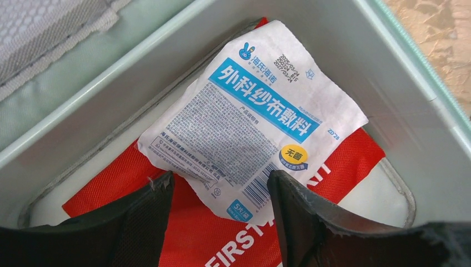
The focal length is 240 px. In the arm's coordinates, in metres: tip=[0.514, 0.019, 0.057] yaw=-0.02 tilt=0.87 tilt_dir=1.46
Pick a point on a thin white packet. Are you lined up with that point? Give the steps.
Thin white packet: pixel (262, 118)
Spot straight below the gripper: (226, 176)
Offset right in the picture ≈ 0.020 m
Offset up in the picture ≈ 0.034 m
Picture right, in the arm's axes = (cos(yaw), sin(yaw)) = (cos(-0.02), sin(-0.02)) = (1.000, -0.020)
Picture up, in the arm's axes = (-sin(yaw), cos(yaw)) = (0.020, 1.000)
Move = offset right × picture right + offset up × picture up = 0.020 × (1.000, -0.020) + 0.034 × (0.020, 1.000) = (0.021, 0.034) m
Goal = tip + move = (0.514, 0.019) + (0.021, 0.034) = (0.535, 0.053) m
Distance to move = √(0.021² + 0.034²) = 0.040 m
Lined up (within 0.02 m)? 0.040 ≥ 0.02, so no
